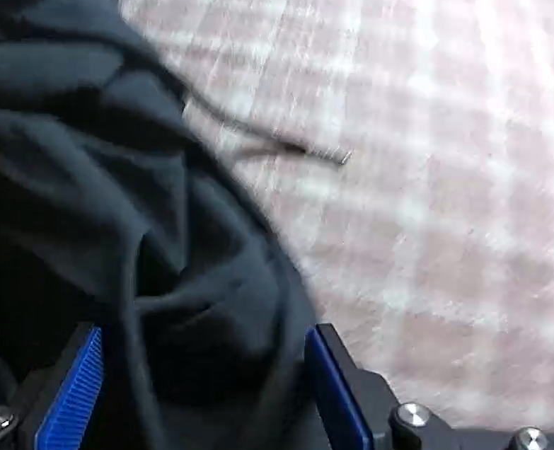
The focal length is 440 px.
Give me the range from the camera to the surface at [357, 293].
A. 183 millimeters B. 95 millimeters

A. 183 millimeters

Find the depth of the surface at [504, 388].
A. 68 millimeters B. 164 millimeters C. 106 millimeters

B. 164 millimeters

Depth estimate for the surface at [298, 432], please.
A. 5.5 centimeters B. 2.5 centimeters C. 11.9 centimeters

C. 11.9 centimeters

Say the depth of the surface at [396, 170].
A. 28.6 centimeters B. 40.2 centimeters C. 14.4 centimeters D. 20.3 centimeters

D. 20.3 centimeters

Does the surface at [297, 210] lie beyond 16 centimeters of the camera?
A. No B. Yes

B. Yes

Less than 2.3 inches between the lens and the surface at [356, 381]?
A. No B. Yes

A. No

